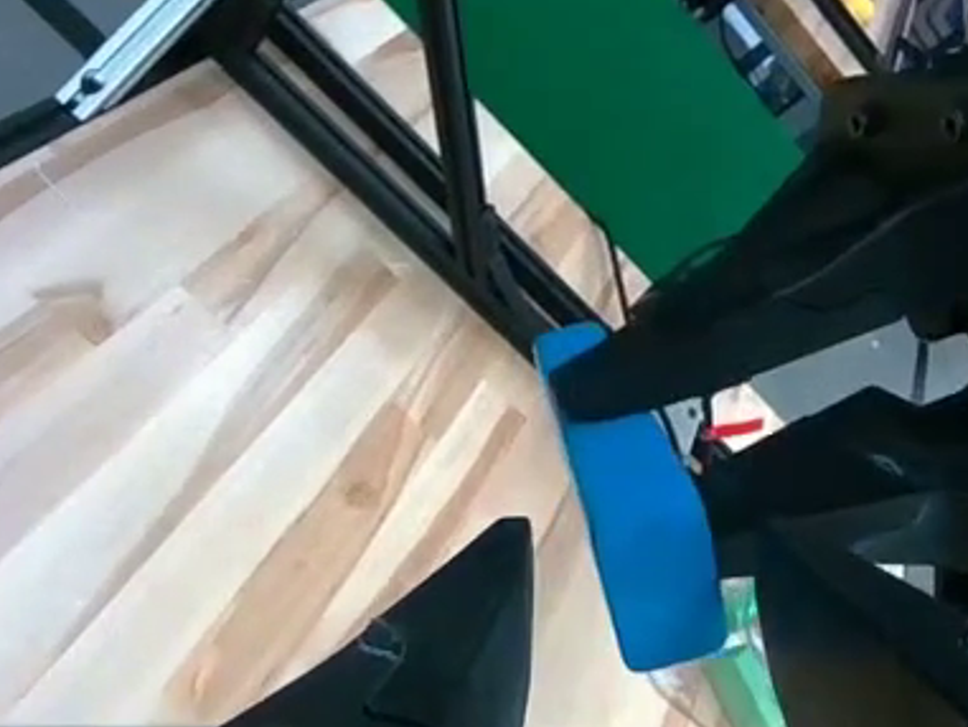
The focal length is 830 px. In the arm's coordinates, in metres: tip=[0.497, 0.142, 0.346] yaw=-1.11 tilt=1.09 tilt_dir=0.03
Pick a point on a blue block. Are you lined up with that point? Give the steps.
Blue block: pixel (631, 479)
Spot straight below the gripper: (664, 558)
Error right in the picture ≈ -0.005 m
Error up in the picture ≈ 0.009 m
Picture right, in the arm's axes = (cos(yaw), sin(yaw)) = (cos(-1.11), sin(-1.11)) = (0.445, -0.896)
Picture up, in the arm's axes = (-sin(yaw), cos(yaw)) = (0.896, 0.445)
Move = error right × picture right + error up × picture up = -0.005 × (0.445, -0.896) + 0.009 × (0.896, 0.445) = (0.006, 0.008) m
New position = tip + move = (0.497, 0.142) + (0.006, 0.008) = (0.503, 0.150) m
Distance to move = √(0.006² + 0.008²) = 0.010 m
Lined up (within 0.02 m)? 0.010 < 0.02, so yes
